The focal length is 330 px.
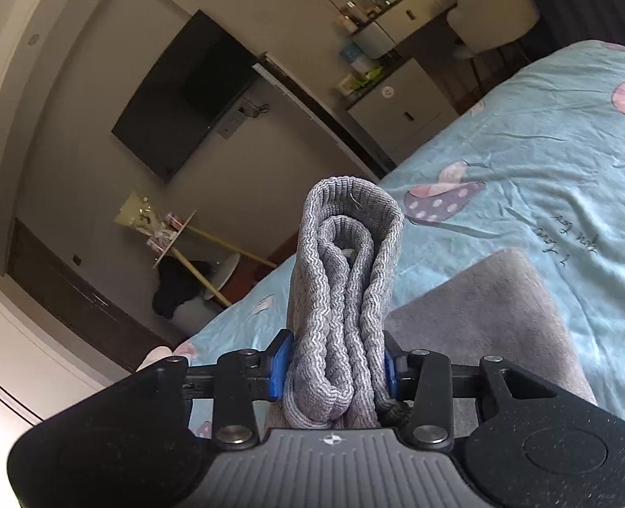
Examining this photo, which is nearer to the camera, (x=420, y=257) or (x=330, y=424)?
(x=330, y=424)

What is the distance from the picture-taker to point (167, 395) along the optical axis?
0.07 metres

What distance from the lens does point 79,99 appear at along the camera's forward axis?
1631 millimetres

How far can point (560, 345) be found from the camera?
0.630 feet

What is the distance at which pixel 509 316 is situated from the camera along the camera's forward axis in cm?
24.1

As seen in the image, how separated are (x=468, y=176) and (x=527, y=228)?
0.528ft

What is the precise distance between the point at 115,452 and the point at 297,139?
196.1 centimetres

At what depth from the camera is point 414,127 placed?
1385 mm

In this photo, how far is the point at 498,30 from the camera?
36.58 inches

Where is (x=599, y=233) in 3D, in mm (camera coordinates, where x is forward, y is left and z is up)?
(233, -279, 21)

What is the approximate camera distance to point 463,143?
20.22 inches

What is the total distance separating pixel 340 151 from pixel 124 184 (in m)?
1.47

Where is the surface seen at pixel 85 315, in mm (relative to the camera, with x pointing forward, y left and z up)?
(2624, 2205, -582)

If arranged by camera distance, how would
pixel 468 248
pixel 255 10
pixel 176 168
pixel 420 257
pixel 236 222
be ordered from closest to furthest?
pixel 468 248, pixel 420 257, pixel 255 10, pixel 176 168, pixel 236 222

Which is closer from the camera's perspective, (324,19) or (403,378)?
(403,378)

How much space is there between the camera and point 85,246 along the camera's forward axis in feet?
7.49

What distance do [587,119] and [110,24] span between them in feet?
7.54

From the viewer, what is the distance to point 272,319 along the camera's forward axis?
2.120 ft

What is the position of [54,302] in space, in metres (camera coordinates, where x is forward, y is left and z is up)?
(2.531, 2.559, -0.463)

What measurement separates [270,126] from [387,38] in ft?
2.87

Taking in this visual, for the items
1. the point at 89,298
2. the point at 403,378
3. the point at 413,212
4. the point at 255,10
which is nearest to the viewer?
the point at 403,378

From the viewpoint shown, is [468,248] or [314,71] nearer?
[468,248]

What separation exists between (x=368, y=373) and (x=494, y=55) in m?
1.75
